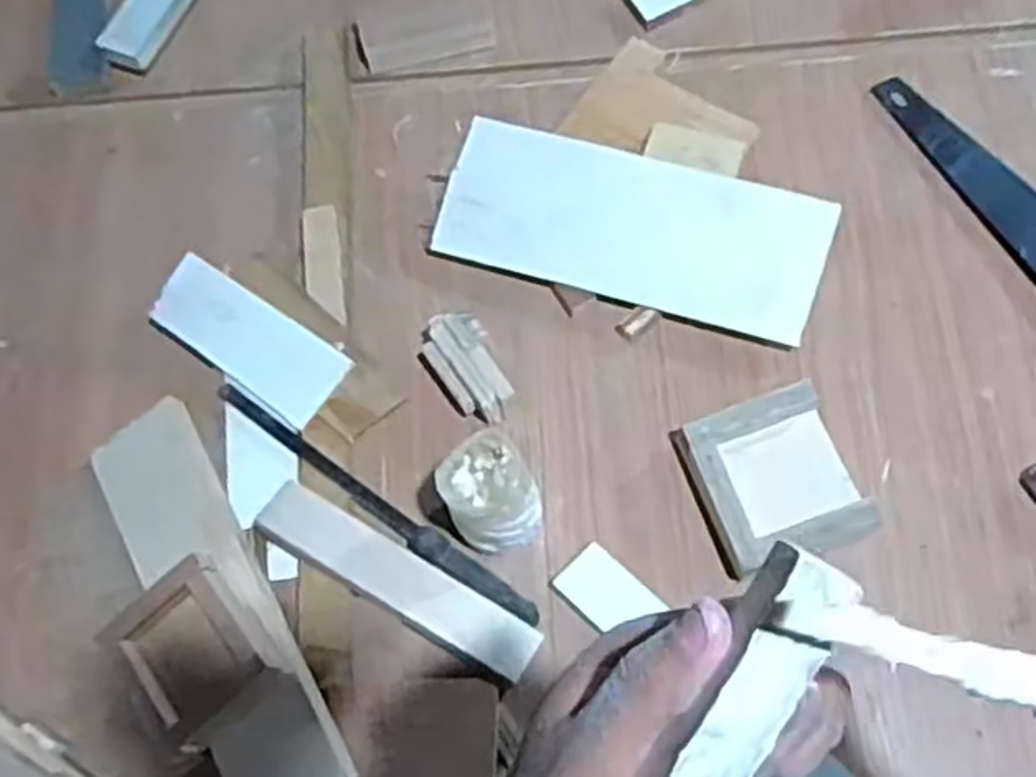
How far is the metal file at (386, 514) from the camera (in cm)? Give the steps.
Edges: (219, 395), (539, 620)
Physical span: about 29.4 cm
Span in pixels = sqrt((539 - 219)^2 + (620 - 395)^2) = 391 px
Focal length: about 1000 px
Depth = focal length * physical span / span in pixels = 1000 * 29.4 / 391 = 75.2 cm
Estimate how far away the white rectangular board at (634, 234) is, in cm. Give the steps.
Edges: (448, 178), (823, 277)
Physical span: about 31.0 cm
Span in pixels = sqrt((823 - 448)^2 + (277 - 178)^2) = 388 px
Depth = focal length * physical span / span in pixels = 1000 * 31.0 / 388 = 79.9 cm
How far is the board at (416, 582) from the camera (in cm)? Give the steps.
Edges: (268, 502), (532, 665)
Physical span: about 22.5 cm
Span in pixels = sqrt((532 - 268)^2 + (665 - 502)^2) = 310 px
Depth = focal length * physical span / span in pixels = 1000 * 22.5 / 310 = 72.6 cm
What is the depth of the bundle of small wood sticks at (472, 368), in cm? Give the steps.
Edges: (431, 317), (503, 419)
Physical span: about 9.6 cm
Span in pixels = sqrt((503 - 431)^2 + (419 - 317)^2) = 125 px
Depth = focal length * physical span / span in pixels = 1000 * 9.6 / 125 = 76.8 cm
